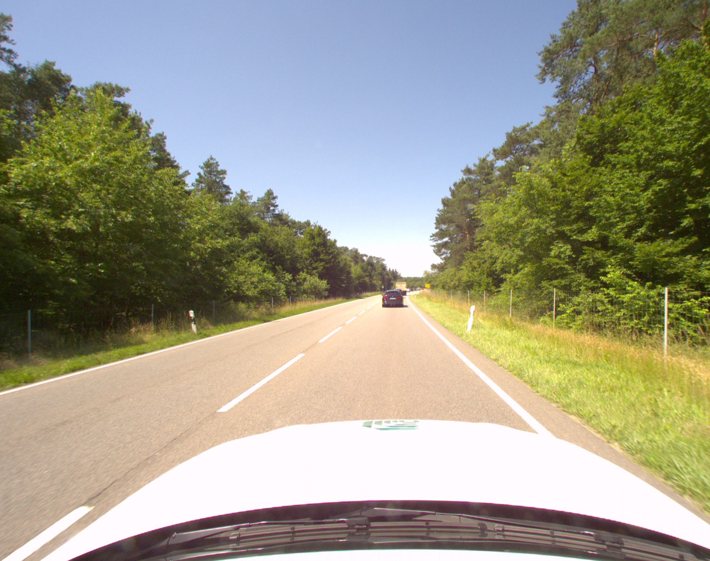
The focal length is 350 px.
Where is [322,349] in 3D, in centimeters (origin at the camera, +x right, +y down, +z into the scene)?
(-80, 175, 907)

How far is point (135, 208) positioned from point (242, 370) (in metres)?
14.3

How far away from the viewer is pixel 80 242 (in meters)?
17.0

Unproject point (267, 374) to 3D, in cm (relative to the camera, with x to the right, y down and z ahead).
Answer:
(-154, 167, 642)

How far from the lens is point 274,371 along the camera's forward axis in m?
6.79

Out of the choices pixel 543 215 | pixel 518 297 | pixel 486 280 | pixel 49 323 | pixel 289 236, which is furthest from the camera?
pixel 289 236

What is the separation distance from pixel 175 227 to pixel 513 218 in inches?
651

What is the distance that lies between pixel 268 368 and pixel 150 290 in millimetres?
16840

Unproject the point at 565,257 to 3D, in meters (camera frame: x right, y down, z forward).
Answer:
(8.92, -0.98, 14.08)

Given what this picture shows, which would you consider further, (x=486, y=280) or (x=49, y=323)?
(x=486, y=280)

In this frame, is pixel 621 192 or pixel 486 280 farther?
pixel 486 280

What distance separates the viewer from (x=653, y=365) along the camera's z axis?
209 inches

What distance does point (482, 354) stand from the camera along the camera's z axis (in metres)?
7.80

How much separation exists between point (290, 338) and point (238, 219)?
32.2m

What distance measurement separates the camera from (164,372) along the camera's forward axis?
7.12 meters

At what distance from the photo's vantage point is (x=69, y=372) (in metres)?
7.48

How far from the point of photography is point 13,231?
11209 mm

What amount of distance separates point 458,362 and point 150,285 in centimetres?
1718

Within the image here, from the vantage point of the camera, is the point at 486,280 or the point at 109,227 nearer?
the point at 109,227

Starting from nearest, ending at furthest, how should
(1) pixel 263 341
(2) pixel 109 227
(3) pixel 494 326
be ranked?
(1) pixel 263 341 → (3) pixel 494 326 → (2) pixel 109 227

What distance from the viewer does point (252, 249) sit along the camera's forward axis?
3870 centimetres

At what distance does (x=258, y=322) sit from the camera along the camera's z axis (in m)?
17.2

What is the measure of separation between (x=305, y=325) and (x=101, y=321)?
38.6 feet
